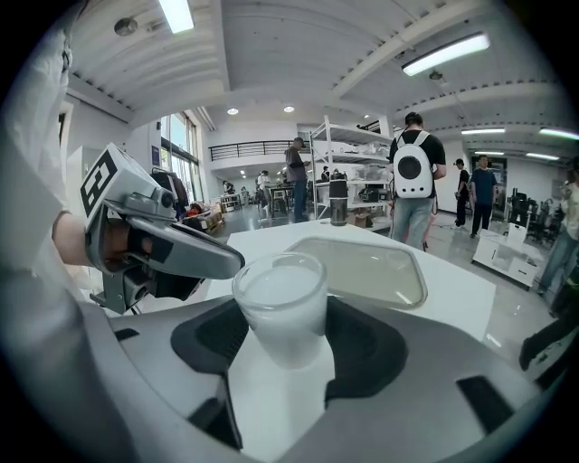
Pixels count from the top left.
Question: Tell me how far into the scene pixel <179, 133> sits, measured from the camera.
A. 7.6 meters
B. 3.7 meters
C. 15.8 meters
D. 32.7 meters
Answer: B.

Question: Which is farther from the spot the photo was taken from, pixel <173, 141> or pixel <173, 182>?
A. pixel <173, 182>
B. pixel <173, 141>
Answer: B.

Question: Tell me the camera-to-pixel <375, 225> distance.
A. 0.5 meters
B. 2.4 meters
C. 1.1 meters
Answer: B.

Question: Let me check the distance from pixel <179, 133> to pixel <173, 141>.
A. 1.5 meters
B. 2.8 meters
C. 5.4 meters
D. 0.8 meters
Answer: D.

